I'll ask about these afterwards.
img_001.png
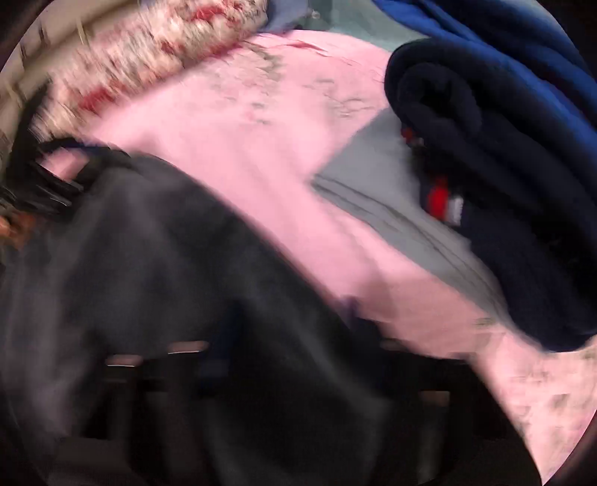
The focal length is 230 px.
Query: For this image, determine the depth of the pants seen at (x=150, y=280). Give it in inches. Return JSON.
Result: {"result_in": 5.0}
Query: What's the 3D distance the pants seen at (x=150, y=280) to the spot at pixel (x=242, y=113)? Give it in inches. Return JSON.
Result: {"result_in": 7.5}
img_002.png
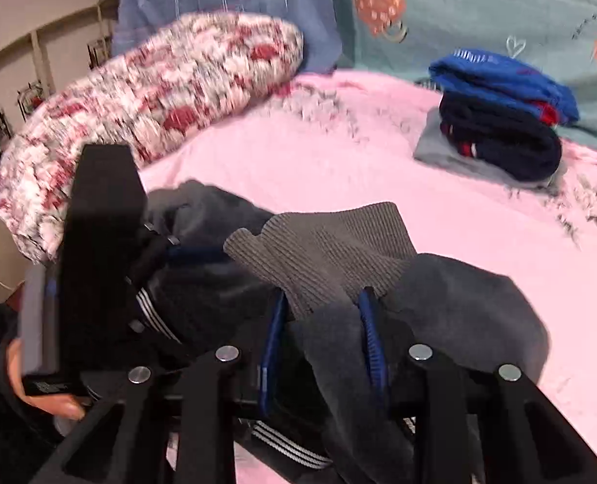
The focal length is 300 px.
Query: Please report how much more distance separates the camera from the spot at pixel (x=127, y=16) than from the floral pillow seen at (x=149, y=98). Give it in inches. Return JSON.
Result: {"result_in": 20.1}
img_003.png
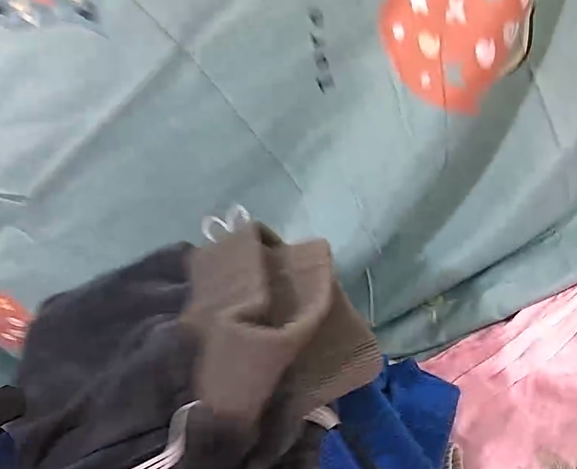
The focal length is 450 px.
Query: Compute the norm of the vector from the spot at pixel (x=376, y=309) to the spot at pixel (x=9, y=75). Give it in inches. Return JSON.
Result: {"result_in": 15.3}
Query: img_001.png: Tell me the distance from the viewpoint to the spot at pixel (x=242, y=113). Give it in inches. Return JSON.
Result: {"result_in": 8.5}
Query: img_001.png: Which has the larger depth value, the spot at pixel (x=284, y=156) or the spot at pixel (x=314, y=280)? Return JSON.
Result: {"result": "spot at pixel (x=284, y=156)"}
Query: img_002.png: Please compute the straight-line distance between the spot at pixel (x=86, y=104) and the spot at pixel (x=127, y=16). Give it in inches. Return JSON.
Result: {"result_in": 40.7}
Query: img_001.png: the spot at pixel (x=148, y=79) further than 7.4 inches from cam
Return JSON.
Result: {"result": true}
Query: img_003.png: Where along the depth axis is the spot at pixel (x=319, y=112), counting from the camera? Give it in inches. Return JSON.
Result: {"result_in": 13.3}
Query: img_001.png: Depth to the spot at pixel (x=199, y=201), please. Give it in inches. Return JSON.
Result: {"result_in": 6.2}
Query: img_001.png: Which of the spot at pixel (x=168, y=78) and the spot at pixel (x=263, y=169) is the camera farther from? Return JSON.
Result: {"result": "spot at pixel (x=168, y=78)"}
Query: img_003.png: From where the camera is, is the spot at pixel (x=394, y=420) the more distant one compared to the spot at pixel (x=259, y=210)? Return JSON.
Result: {"result": false}
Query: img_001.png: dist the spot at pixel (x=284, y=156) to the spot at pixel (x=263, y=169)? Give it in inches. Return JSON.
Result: {"result_in": 0.8}
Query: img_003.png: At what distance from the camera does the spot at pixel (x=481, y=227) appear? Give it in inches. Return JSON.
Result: {"result_in": 14.4}
